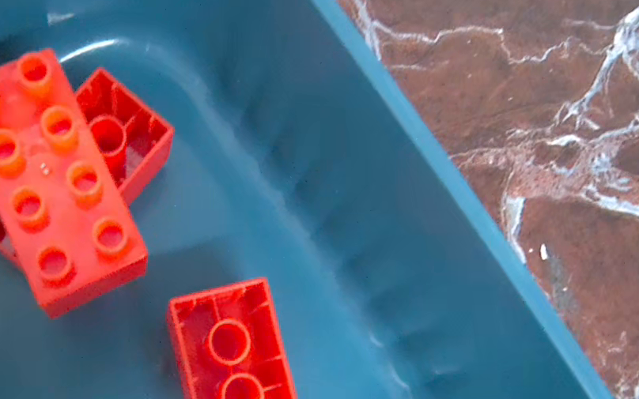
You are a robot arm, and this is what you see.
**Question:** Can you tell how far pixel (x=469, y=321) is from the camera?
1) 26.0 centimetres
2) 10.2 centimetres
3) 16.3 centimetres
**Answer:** 3) 16.3 centimetres

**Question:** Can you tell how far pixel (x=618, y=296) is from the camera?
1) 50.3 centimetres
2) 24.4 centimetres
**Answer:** 2) 24.4 centimetres

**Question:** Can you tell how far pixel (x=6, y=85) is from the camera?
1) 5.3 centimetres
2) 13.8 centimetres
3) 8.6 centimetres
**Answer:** 2) 13.8 centimetres

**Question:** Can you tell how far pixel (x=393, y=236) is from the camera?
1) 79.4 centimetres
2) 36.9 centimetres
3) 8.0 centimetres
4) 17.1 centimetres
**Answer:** 4) 17.1 centimetres

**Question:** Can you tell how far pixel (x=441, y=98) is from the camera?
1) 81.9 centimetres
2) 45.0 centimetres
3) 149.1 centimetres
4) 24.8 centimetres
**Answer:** 4) 24.8 centimetres

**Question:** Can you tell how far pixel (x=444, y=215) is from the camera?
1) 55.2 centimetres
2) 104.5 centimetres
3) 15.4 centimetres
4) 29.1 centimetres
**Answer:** 3) 15.4 centimetres

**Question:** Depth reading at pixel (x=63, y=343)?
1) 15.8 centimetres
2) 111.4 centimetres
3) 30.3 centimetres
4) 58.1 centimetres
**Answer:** 1) 15.8 centimetres

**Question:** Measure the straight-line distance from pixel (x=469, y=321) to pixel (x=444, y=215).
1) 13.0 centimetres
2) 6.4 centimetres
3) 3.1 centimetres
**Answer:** 3) 3.1 centimetres

